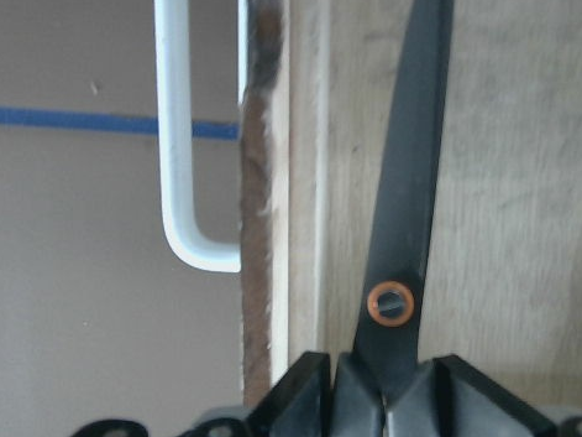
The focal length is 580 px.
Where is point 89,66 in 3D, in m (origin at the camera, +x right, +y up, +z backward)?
(-0.115, 0.087, -0.343)

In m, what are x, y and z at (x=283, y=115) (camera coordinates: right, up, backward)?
(-0.002, 0.033, -0.186)

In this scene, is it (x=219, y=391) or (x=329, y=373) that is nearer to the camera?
(x=329, y=373)

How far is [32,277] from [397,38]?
0.893ft

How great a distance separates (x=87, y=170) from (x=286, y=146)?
20.6 centimetres

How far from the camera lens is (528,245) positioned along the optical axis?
0.23 meters

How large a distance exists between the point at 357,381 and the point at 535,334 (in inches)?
5.19

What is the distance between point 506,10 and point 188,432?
0.19 m

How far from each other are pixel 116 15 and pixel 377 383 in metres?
0.28

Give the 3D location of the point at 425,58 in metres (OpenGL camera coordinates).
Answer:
(0.031, 0.037, -0.133)

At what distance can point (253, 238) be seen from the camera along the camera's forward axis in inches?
6.87

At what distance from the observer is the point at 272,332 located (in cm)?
18.1

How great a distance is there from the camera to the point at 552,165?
219mm

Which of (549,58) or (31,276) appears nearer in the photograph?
(549,58)

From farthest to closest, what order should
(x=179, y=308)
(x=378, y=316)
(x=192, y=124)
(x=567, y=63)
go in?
(x=179, y=308)
(x=192, y=124)
(x=567, y=63)
(x=378, y=316)

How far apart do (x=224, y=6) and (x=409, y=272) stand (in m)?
0.25

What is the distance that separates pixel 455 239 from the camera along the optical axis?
0.750 feet

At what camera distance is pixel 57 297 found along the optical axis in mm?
374

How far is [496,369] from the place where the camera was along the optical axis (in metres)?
0.24

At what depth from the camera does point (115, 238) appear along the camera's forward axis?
0.36m

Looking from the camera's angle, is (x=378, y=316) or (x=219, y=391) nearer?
(x=378, y=316)

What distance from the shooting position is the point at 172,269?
0.37 m

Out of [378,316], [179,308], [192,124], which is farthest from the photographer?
[179,308]
